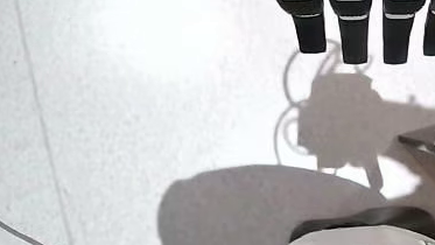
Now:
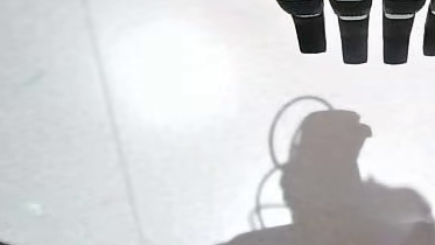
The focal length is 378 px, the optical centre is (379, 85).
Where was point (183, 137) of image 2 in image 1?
[107, 79]
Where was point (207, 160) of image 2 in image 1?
[132, 106]
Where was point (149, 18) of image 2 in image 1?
out of view
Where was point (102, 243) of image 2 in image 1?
[14, 189]
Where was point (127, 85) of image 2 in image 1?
[45, 20]
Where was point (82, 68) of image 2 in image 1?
out of view
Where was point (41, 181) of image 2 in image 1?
out of view
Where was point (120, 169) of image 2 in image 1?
[35, 111]
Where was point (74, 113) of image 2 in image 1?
out of view
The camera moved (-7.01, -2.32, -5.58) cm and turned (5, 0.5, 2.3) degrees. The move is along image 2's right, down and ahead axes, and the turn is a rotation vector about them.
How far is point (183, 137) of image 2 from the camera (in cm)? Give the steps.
In image 1: (107, 79)
Lens distortion: small
Without the rotation = (107, 79) rotated by (-5, -0.5, -2.3) degrees = (102, 123)
Parallax in x = 102 − 183 = -81 px
Pixels from centre = 102 − 379 = -277 px
Depth = (focal length × move right − pixels from centre × move ahead) / parallax = (378 × (-7.01) − (-277) × (-5.58)) / (-81) = (-2649.78 − 1545.66) / (-81) = -4195.44 / (-81) = 51.8 cm
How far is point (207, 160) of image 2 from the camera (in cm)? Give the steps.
In image 1: (132, 106)
Lens distortion: small
Without the rotation = (132, 106) rotated by (-5, -0.5, -2.3) degrees = (127, 150)
Parallax in x = 127 − 207 = -80 px
Pixels from centre = 127 − 379 = -252 px
Depth = (focal length × move right − pixels from centre × move ahead) / parallax = (378 × (-7.01) − (-252) × (-5.58)) / (-80) = (-2649.78 − 1406.16) / (-80) = -4055.94 / (-80) = 50.7 cm
